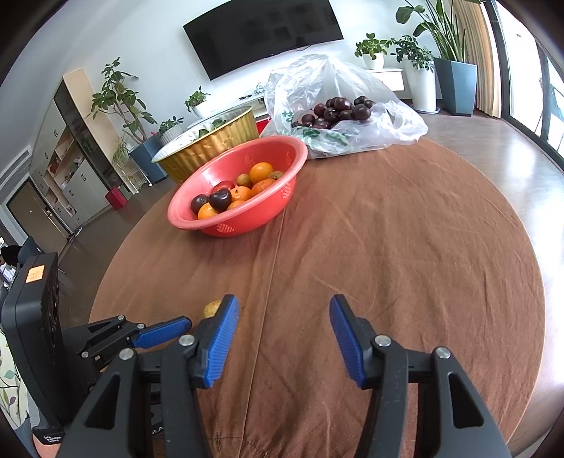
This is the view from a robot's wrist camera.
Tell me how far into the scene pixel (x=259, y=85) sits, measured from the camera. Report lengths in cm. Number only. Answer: 166.8
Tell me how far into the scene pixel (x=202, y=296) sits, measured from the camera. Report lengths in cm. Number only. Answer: 21.5
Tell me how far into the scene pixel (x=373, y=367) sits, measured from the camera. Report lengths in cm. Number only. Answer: 6.3
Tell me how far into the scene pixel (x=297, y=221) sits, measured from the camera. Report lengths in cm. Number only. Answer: 24.3
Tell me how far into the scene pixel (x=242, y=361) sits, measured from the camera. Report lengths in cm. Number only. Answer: 15.5
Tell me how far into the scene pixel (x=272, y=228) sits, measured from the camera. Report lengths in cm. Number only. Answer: 24.8
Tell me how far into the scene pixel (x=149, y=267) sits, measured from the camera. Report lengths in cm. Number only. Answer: 28.9
